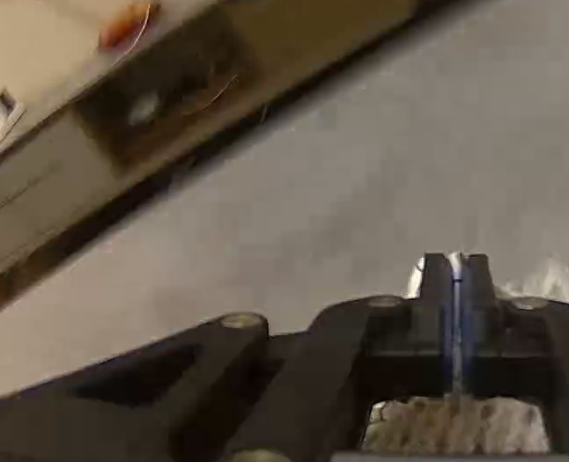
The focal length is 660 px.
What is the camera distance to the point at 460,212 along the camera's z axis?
37.2cm

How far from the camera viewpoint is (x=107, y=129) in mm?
1723

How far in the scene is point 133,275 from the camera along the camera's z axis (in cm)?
57.4

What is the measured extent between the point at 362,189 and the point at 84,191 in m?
1.437

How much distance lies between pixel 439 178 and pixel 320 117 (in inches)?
7.30

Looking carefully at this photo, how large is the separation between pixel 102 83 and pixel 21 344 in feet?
4.081

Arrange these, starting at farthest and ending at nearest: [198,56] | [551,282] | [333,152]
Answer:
[198,56], [333,152], [551,282]

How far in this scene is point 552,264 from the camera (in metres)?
0.301

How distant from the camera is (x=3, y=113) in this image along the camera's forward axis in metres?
1.820

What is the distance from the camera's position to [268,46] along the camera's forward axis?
61.61 inches

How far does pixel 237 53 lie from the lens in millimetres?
1724

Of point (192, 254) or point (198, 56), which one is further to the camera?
point (198, 56)

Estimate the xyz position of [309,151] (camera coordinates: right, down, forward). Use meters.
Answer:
(0.020, -0.064, 0.535)

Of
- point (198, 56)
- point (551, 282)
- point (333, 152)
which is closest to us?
point (551, 282)

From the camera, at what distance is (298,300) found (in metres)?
0.410

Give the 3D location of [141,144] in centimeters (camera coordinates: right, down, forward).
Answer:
(-39.3, -22.0, 175.2)

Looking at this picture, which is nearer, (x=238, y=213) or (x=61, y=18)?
(x=238, y=213)

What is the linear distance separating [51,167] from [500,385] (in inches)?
69.62

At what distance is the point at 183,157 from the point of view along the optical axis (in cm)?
180.1

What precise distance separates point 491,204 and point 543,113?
77 millimetres

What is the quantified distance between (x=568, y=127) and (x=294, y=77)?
1300 mm

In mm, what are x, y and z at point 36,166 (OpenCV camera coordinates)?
(-684, -149, 1708)

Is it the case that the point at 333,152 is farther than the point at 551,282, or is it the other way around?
the point at 333,152
